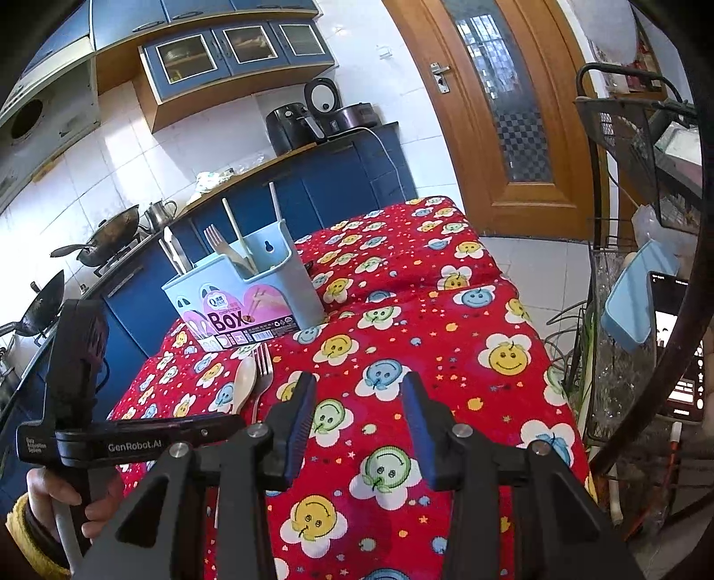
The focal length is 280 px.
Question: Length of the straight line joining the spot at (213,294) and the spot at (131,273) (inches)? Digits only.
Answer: 24.5

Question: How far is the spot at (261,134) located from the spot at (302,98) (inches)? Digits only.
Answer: 17.2

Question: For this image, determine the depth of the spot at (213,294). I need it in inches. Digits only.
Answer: 10.9

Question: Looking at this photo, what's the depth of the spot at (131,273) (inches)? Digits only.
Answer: 23.9

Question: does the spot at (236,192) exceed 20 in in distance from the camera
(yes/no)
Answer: Yes.

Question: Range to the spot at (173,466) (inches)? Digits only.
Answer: 2.2

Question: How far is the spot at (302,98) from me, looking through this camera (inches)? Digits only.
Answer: 54.4

